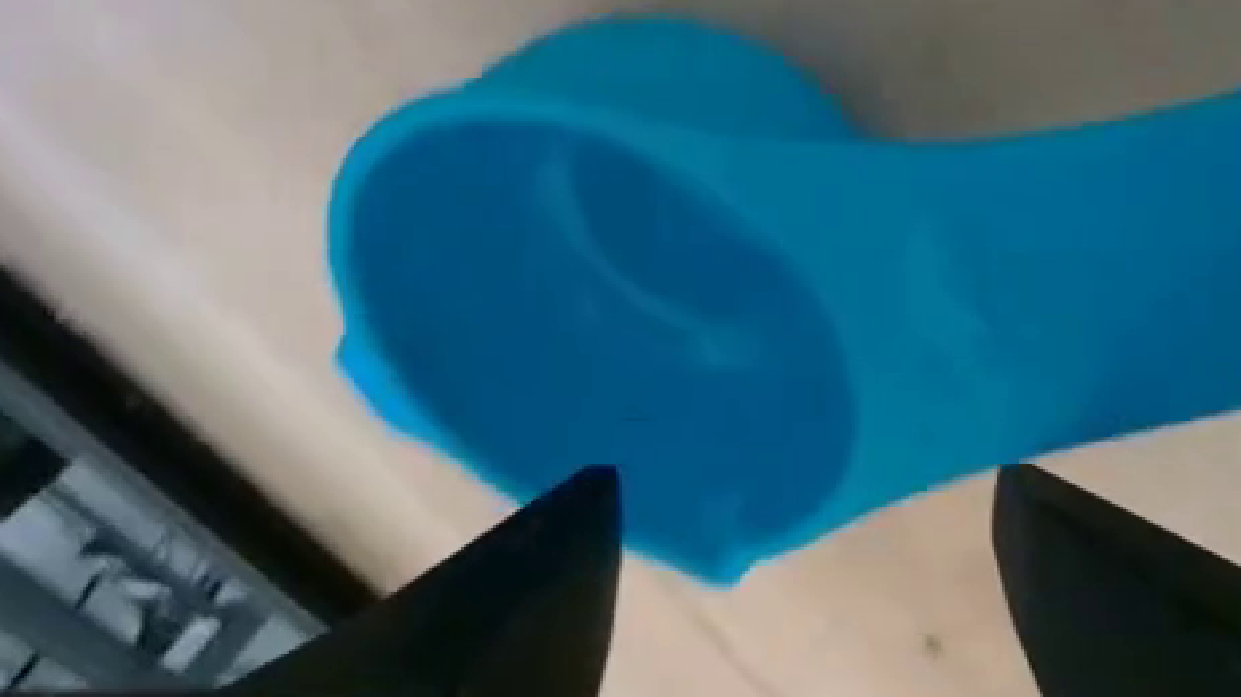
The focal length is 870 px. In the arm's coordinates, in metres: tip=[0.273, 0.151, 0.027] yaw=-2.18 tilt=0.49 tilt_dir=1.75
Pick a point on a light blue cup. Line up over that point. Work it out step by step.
Light blue cup: at (684, 347)
Spot straight below the gripper: (827, 505)
Error right in the picture ≈ -0.030 m
Error up in the picture ≈ 0.000 m
Picture right, in the arm's axes = (cos(yaw), sin(yaw)) = (cos(-2.18), sin(-2.18)) = (-0.572, -0.820)
Picture up, in the arm's axes = (-sin(yaw), cos(yaw)) = (0.820, -0.572)
Move = error right * picture right + error up * picture up = -0.030 * (-0.572, -0.820) + 0.000 * (0.820, -0.572) = (0.017, 0.025) m
Target = tip + move = (0.273, 0.151) + (0.017, 0.025) = (0.290, 0.176) m
Distance to move = sqrt(0.017^2 + 0.025^2) = 0.030 m
Lined up to begin with (within 0.02 m)? 0.030 >= 0.02, so no
